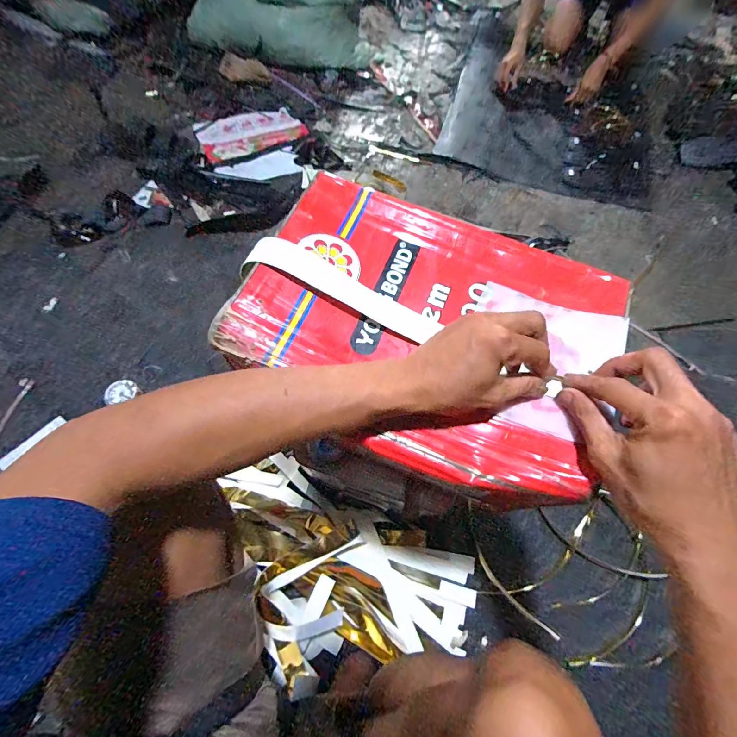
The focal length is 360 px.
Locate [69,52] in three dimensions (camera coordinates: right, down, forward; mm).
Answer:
(-1052, -1111, 1263)

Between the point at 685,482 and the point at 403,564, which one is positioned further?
the point at 403,564

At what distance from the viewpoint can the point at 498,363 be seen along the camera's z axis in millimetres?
271

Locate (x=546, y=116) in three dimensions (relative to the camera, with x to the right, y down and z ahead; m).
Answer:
(0.635, -0.898, 1.279)

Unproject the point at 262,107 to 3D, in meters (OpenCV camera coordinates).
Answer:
(-0.343, -0.842, 1.159)

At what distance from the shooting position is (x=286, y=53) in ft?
4.01

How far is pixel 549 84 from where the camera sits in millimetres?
1347

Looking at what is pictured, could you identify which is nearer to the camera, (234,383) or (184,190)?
(234,383)

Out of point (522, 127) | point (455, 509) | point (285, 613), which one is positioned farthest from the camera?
point (522, 127)

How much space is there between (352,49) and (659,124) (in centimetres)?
111.5

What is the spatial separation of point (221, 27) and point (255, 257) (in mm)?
1398

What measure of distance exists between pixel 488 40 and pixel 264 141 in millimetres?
1082

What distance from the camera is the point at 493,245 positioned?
0.38m

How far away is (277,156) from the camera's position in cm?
107.6

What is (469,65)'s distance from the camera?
1.39 metres

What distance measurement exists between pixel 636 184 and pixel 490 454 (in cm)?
131.5

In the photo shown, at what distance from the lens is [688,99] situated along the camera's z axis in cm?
128.1

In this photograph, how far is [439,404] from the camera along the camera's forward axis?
0.28 metres

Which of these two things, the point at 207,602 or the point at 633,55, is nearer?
the point at 207,602

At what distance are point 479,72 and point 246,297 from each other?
158.5 cm

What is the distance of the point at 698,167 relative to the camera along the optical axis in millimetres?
1192

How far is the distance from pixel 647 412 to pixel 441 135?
1.29 metres

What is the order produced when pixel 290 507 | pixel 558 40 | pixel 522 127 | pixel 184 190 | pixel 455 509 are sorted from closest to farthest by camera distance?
pixel 290 507 < pixel 455 509 < pixel 184 190 < pixel 522 127 < pixel 558 40
